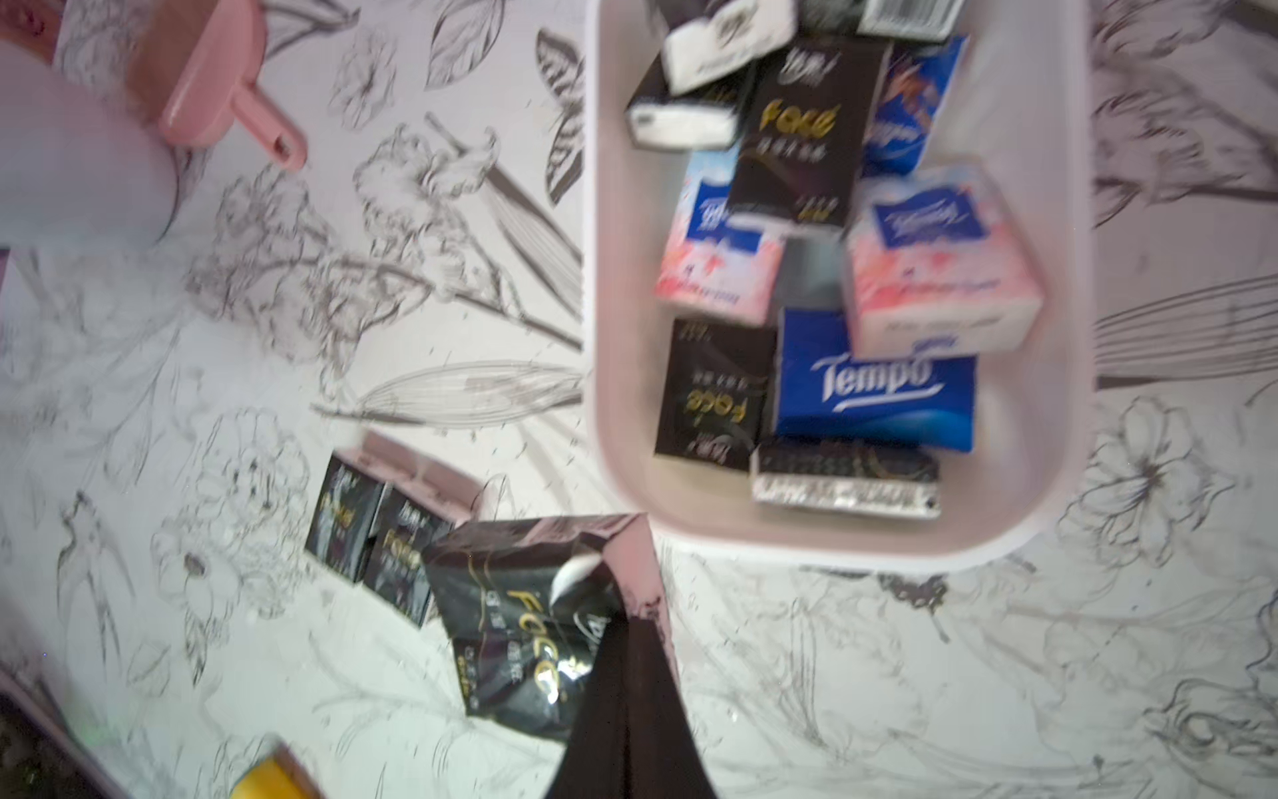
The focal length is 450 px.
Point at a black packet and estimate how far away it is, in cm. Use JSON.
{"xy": [721, 356], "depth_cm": 20.8}
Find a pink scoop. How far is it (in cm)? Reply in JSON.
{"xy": [215, 98], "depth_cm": 32.7}
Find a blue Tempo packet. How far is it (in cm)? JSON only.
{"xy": [907, 401], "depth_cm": 17.7}
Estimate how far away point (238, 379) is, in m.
0.327
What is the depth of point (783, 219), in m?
0.175
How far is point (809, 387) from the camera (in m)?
0.190
